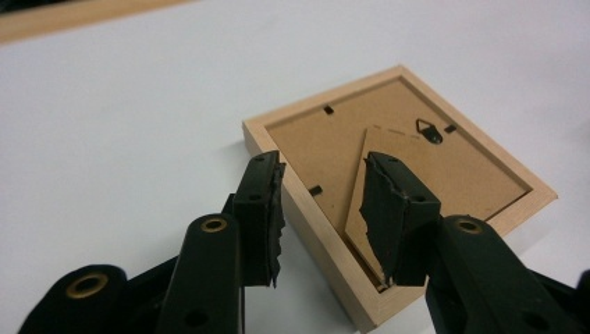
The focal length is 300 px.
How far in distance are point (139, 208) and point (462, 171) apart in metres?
0.180

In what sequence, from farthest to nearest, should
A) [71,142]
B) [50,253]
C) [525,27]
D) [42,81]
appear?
[525,27] → [42,81] → [71,142] → [50,253]

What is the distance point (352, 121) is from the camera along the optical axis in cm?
17.9

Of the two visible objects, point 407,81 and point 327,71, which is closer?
point 407,81

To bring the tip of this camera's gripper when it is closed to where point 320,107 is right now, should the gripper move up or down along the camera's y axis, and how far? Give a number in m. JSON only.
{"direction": "up", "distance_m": 0.043}

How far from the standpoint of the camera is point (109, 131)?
0.202 meters

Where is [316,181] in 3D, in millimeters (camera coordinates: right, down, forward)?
(11, 7, 154)

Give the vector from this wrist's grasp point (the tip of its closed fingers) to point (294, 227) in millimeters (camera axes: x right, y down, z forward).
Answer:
(-10, 25, 49)

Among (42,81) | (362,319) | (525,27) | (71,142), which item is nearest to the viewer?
(362,319)

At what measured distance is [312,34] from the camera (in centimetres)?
27.9

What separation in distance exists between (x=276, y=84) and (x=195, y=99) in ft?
0.204

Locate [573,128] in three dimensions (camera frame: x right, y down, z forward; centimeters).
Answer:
(20.8, -2.9, 22.3)

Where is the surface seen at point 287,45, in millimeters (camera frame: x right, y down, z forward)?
(-7, -108, 267)

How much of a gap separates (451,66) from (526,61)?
7.3cm

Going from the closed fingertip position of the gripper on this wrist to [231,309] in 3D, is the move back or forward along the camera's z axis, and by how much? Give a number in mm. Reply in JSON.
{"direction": "back", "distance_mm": 60}

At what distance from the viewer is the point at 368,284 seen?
122 millimetres

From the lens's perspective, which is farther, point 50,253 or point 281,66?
point 281,66

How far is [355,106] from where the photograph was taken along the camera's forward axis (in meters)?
0.187

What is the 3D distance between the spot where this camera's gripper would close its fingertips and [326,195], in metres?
0.036

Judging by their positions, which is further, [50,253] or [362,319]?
[50,253]

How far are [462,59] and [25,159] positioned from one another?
339 mm

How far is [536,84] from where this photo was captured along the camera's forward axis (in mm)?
252

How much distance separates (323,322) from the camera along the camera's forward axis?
14.2cm

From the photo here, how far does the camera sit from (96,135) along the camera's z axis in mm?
200

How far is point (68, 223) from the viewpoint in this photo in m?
0.164

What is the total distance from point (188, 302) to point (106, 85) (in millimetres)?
229

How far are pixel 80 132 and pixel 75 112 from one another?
2.2 centimetres
